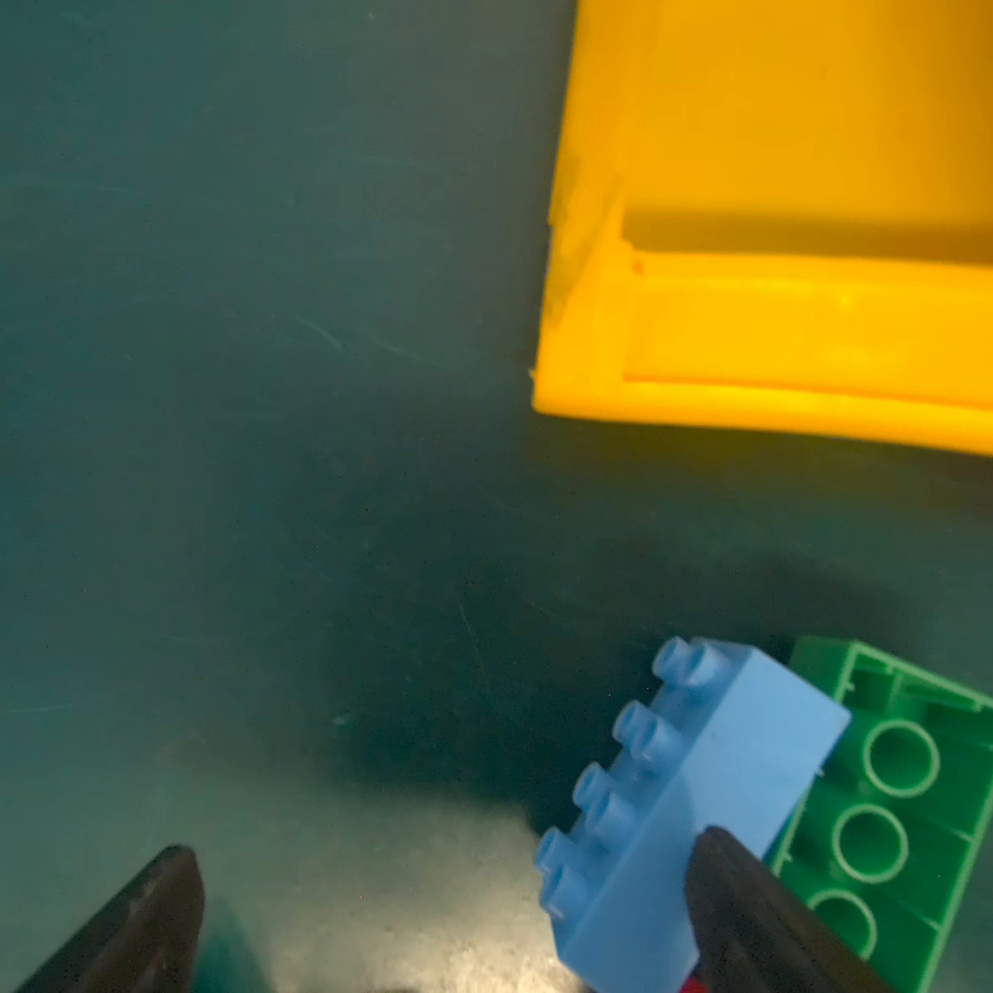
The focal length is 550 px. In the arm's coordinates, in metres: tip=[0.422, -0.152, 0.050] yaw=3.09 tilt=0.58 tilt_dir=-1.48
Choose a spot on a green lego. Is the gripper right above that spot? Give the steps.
Green lego: pixel (882, 839)
Spot straight below the gripper: (443, 777)
Gap right in the image ≈ 0.084 m
Gap up in the image ≈ -0.003 m
Image right, in the arm's axes = (cos(yaw), sin(yaw)) = (cos(3.09), sin(3.09)) = (-0.999, 0.052)
Image up, in the arm's axes = (-sin(yaw), cos(yaw)) = (-0.052, -0.999)
Move = gap right * image right + gap up * image up = 0.084 * (-0.999, 0.052) + (-0.003) * (-0.052, -0.999) = (-0.084, 0.007) m
New position = tip + move = (0.422, -0.152) + (-0.084, 0.007) = (0.338, -0.145) m
Length of the move = sqrt((-0.084)^2 + 0.007^2) = 0.084 m
Lined up (within 0.02 m)? 0.084 >= 0.02, so no
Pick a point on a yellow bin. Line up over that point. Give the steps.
Yellow bin: pixel (893, 215)
Spot straight below the gripper: (443, 777)
Gap right in the image ≈ 0.107 m
Gap up in the image ≈ 0.123 m
Image right, in the arm's axes = (cos(yaw), sin(yaw)) = (cos(3.09), sin(3.09)) = (-0.999, 0.052)
Image up, in the arm's axes = (-sin(yaw), cos(yaw)) = (-0.052, -0.999)
Move = gap right * image right + gap up * image up = 0.107 * (-0.999, 0.052) + 0.123 * (-0.052, -0.999) = (-0.113, -0.117) m
New position = tip + move = (0.422, -0.152) + (-0.113, -0.117) = (0.309, -0.269) m
Length of the move = sqrt((-0.113)^2 + (-0.117)^2) = 0.163 m
Lined up already (within 0.02 m)? 0.163 >= 0.02, so no
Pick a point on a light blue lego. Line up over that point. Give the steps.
Light blue lego: pixel (727, 746)
Spot straight below the gripper: (443, 777)
Gap right in the image ≈ 0.054 m
Gap up in the image ≈ 0.015 m
Image right, in the arm's axes = (cos(yaw), sin(yaw)) = (cos(3.09), sin(3.09)) = (-0.999, 0.052)
Image up, in the arm's axes = (-sin(yaw), cos(yaw)) = (-0.052, -0.999)
Move = gap right * image right + gap up * image up = 0.054 * (-0.999, 0.052) + 0.015 * (-0.052, -0.999) = (-0.055, -0.012) m
New position = tip + move = (0.422, -0.152) + (-0.055, -0.012) = (0.367, -0.164) m
Length of the move = sqrt((-0.055)^2 + (-0.012)^2) = 0.056 m
Lined up already (within 0.02 m)? 0.056 >= 0.02, so no
